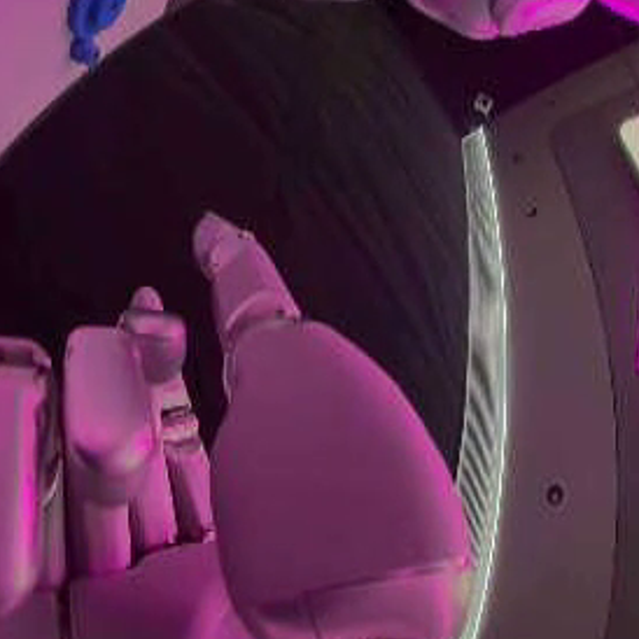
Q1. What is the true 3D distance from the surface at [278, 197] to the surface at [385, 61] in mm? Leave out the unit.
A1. 1312

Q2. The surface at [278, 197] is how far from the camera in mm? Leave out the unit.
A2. 840

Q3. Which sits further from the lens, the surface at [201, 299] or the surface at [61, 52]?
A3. surface at [201, 299]

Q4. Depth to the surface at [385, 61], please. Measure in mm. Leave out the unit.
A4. 1614

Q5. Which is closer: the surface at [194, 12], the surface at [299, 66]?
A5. surface at [194, 12]

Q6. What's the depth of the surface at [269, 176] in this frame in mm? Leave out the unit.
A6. 827

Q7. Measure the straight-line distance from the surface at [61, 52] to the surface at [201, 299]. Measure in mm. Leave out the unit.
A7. 497

